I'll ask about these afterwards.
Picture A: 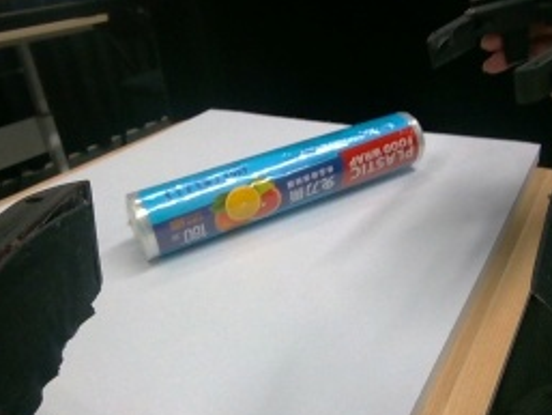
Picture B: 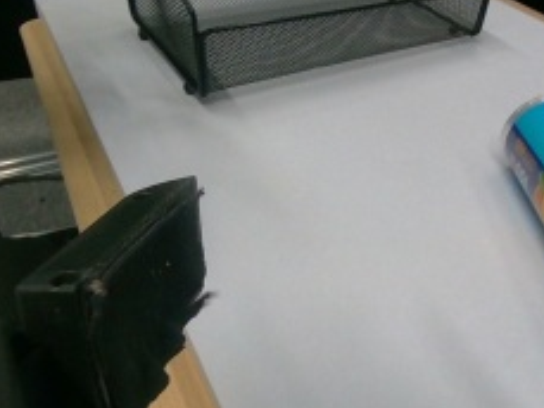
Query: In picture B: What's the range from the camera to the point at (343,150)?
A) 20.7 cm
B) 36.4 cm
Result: B
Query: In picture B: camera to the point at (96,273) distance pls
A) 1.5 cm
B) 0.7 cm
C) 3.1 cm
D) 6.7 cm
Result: D
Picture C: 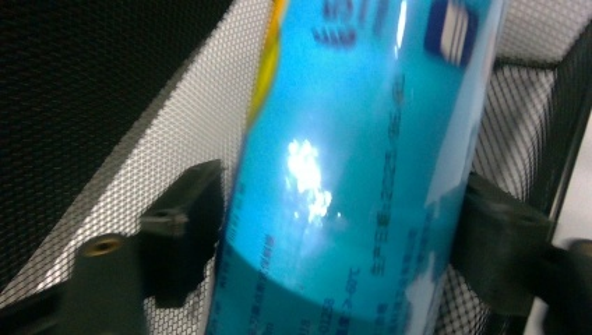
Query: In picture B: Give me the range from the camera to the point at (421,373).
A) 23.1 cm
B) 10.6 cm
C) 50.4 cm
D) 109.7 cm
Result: A
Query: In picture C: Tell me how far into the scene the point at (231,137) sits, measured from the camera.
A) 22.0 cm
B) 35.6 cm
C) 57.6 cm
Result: A
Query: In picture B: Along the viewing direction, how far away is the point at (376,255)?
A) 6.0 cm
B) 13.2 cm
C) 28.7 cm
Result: C
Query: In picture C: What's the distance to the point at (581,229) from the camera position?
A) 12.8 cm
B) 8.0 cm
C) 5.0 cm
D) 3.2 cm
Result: A
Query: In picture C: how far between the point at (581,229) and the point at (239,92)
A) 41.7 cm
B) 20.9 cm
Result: B
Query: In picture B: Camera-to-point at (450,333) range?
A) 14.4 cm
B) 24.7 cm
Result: B
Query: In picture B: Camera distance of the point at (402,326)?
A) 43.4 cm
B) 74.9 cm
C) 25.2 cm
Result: C
